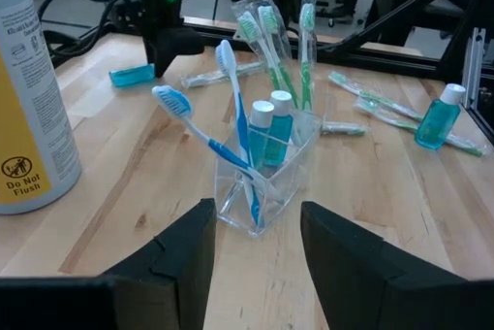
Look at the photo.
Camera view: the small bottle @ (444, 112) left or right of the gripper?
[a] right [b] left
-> a
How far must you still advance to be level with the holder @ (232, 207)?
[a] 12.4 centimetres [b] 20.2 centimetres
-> b
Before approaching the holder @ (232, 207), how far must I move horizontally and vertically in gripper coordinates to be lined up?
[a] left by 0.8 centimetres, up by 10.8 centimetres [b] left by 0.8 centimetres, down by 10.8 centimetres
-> b
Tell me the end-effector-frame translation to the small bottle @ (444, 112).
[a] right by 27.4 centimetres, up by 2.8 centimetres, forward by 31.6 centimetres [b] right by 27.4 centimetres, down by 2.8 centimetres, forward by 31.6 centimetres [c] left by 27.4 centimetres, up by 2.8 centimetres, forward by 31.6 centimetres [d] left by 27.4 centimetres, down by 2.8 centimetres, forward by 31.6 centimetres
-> b
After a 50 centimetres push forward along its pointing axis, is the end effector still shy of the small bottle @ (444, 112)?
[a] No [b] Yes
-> a
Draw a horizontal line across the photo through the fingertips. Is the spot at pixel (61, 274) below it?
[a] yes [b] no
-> a
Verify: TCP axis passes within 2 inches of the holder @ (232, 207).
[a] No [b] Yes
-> a
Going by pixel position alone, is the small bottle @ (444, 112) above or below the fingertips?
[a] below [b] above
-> b
